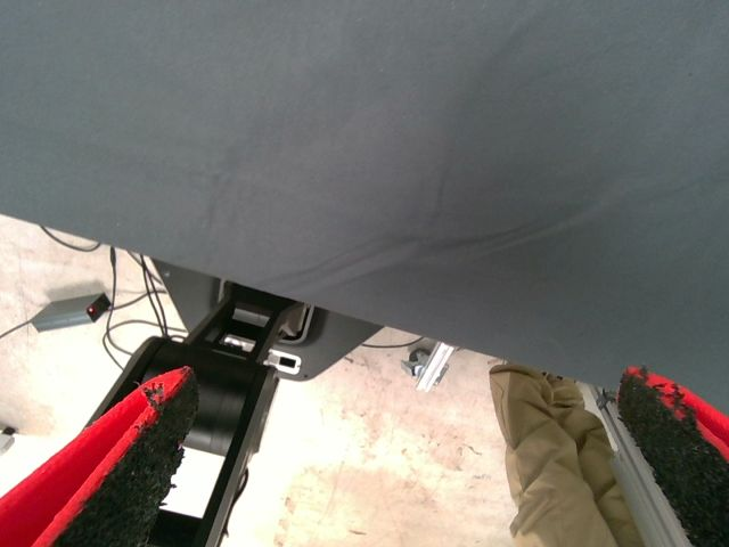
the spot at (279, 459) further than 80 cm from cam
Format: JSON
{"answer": true}
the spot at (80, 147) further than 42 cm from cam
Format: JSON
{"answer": false}
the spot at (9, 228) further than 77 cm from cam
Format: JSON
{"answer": true}
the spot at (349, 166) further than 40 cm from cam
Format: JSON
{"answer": false}
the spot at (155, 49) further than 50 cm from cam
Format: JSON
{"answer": false}
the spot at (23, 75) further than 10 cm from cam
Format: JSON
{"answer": true}
